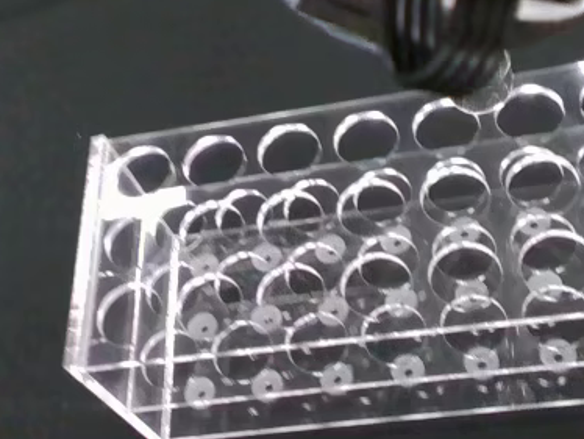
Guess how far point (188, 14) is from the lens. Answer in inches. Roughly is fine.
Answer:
17 in
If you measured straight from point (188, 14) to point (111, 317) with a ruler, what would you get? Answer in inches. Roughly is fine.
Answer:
7 in
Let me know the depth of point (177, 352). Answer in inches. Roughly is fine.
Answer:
13 in
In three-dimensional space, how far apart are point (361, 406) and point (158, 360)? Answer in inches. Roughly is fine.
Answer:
3 in
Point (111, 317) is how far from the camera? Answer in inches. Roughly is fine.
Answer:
12 in
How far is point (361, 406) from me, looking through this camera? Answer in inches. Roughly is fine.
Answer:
12 in
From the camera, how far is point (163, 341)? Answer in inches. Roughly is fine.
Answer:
13 in
